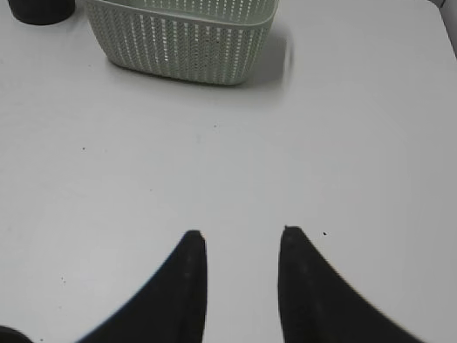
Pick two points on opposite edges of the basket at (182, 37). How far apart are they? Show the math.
True span ~ 17.9 cm
Edges: (93, 32), (269, 32)
Span in pixels = 269 - 93 = 176 px
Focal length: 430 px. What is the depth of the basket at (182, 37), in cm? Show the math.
Distance from the camera = focal length * true span / span in pixels = 430 * 17.9 / 176 = 43.7 cm
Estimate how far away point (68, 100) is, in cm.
45.7
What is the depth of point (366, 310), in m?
0.08
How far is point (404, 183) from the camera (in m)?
0.43
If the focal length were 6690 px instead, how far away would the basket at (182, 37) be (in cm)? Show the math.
Distance from the camera = focal length * true span / span in pixels = 6690 * 17.9 / 176 = 680.4 cm
